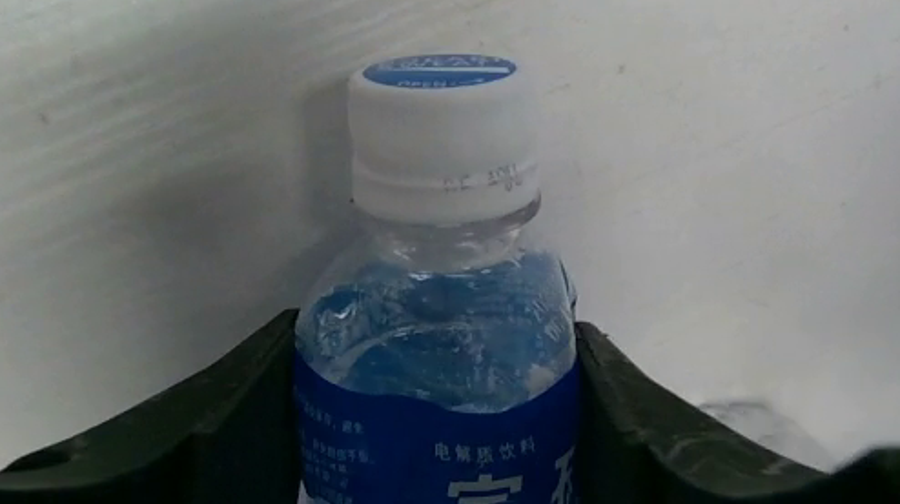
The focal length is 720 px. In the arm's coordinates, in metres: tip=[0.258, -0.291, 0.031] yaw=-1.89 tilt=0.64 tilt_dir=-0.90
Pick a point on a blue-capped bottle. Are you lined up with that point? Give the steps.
Blue-capped bottle: at (438, 373)
Spot straight below the gripper: (441, 332)
Error right in the image ≈ -0.013 m
Error up in the image ≈ 0.013 m (measured in the arm's xy plane; from this camera angle, the point appears below the landing spot)
Image right, in the arm's axes = (cos(yaw), sin(yaw)) = (cos(-1.89), sin(-1.89)) = (-0.314, -0.949)
Image up, in the arm's axes = (-sin(yaw), cos(yaw)) = (0.949, -0.314)
Move = error right × image right + error up × image up = -0.013 × (-0.314, -0.949) + 0.013 × (0.949, -0.314) = (0.016, 0.008) m
Goal = tip + move = (0.258, -0.291) + (0.016, 0.008) = (0.274, -0.283) m
Distance to move = √(0.016² + 0.008²) = 0.018 m
Lined up (within 0.02 m)? 0.018 < 0.02, so yes
